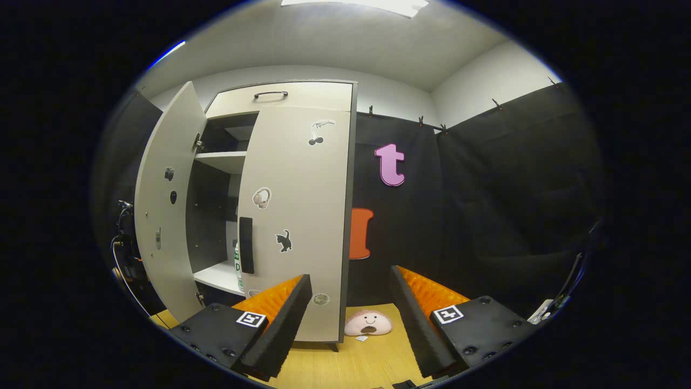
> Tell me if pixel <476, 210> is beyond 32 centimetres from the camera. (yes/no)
yes
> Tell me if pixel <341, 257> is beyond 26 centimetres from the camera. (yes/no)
yes
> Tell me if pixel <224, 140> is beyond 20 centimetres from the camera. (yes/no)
yes
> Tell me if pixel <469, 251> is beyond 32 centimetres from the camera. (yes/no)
yes
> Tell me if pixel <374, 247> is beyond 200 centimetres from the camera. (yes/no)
no
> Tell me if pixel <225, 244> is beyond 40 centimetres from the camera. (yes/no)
yes
